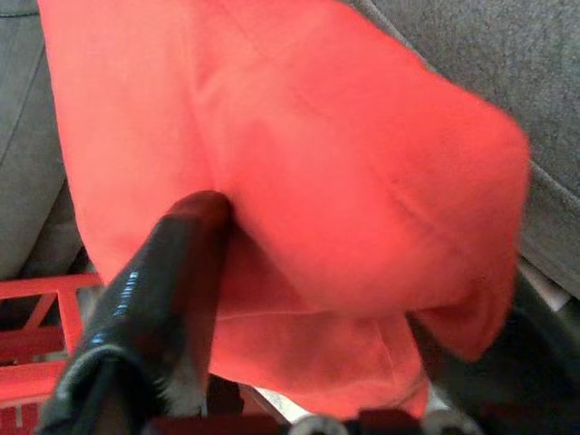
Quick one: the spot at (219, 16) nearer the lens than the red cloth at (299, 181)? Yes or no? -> No.
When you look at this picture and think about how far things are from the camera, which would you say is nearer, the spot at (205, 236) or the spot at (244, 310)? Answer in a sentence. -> Of the spot at (244, 310) and the spot at (205, 236), the one nearer the lens is the spot at (205, 236).
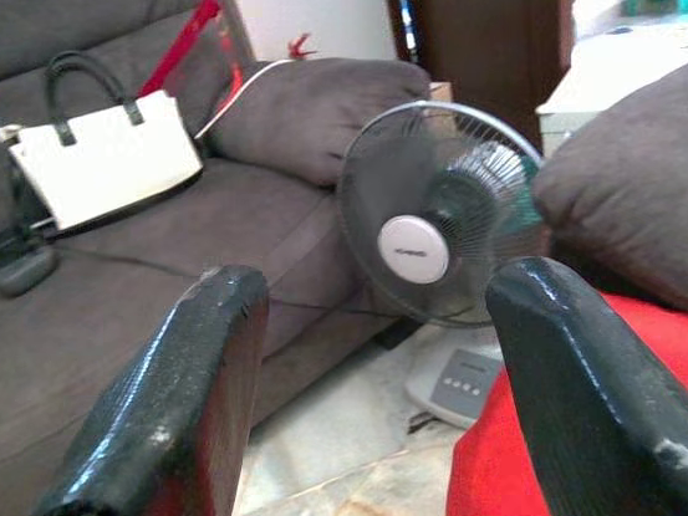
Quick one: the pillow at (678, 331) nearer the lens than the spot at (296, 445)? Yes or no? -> Yes.
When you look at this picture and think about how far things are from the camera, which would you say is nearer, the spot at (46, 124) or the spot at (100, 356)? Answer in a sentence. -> Of the spot at (100, 356) and the spot at (46, 124), the one nearer the lens is the spot at (100, 356).
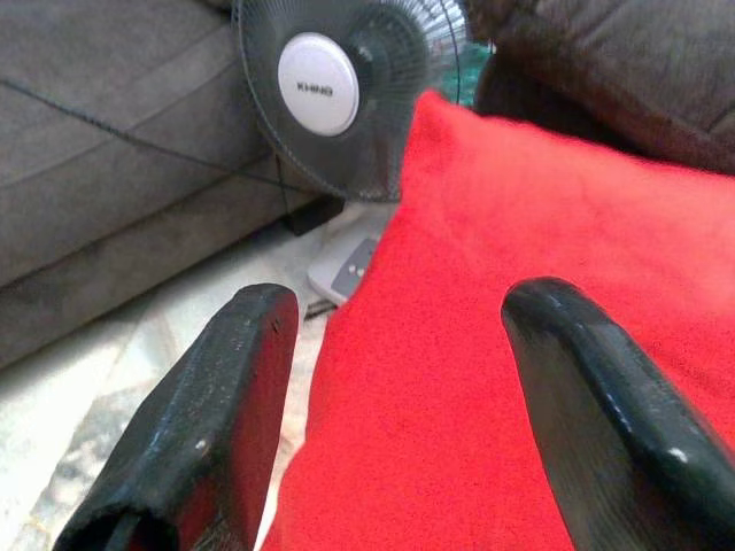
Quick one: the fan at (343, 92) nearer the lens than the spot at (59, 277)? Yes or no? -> Yes.
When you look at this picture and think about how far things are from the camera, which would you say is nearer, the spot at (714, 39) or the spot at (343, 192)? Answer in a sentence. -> Of the spot at (343, 192) and the spot at (714, 39), the one nearer the lens is the spot at (714, 39).
